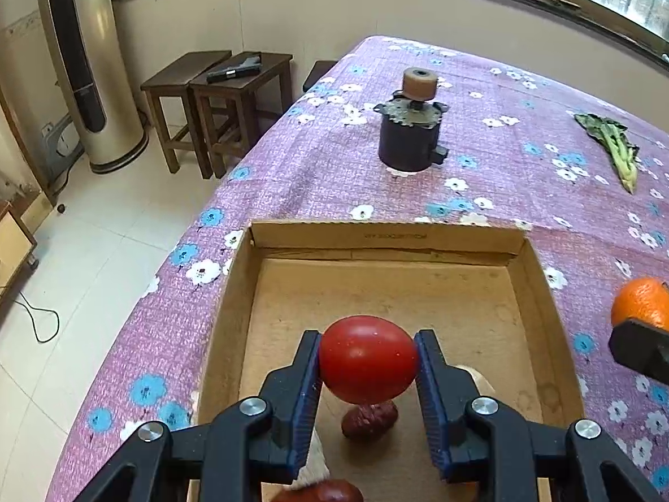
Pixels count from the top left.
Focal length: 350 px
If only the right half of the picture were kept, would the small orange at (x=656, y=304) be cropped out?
no
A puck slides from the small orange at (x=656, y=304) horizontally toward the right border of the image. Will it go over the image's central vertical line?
no
